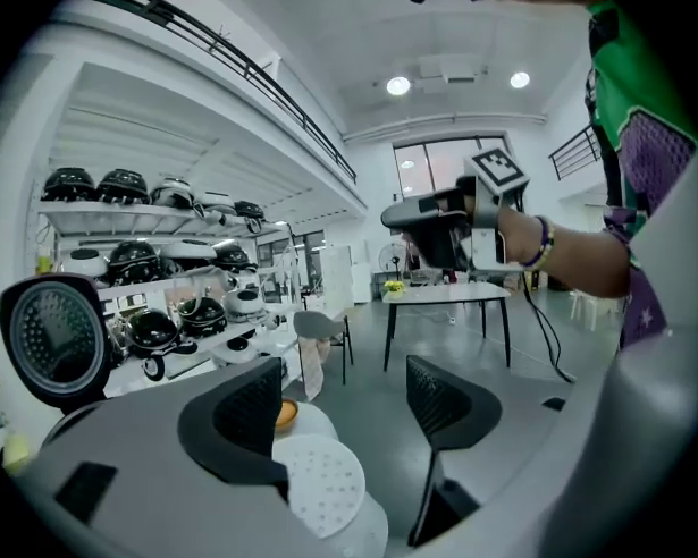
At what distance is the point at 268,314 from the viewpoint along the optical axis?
4.747 feet

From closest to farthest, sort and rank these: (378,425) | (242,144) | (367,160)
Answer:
(378,425), (242,144), (367,160)

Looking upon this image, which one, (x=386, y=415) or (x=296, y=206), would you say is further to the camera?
(x=296, y=206)

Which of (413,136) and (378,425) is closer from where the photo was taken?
(378,425)

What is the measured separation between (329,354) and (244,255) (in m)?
1.591

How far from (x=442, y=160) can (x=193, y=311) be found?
626.7 cm

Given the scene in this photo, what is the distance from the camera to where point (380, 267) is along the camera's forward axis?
473.8 cm

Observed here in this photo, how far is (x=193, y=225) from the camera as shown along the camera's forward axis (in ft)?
3.354

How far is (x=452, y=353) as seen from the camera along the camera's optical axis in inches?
68.93

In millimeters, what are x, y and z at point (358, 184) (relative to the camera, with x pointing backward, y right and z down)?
(-4849, 284, -2917)

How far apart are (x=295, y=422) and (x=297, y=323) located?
1099 mm

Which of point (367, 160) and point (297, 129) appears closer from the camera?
point (297, 129)

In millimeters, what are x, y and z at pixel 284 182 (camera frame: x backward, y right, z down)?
(-2626, -1120, -1689)

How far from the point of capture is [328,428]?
0.390 meters

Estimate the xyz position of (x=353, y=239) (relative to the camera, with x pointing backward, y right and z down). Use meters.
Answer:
(-5.032, 0.137, -1.175)

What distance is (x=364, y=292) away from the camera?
4663 millimetres

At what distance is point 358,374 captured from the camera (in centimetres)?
165.4

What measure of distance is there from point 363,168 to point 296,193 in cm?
273.7

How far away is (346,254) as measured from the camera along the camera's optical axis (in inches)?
188.20

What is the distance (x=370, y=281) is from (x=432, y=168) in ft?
12.821

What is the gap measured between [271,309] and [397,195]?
4476mm

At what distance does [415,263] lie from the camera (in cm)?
437.8

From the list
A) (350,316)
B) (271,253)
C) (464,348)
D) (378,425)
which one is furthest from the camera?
(271,253)
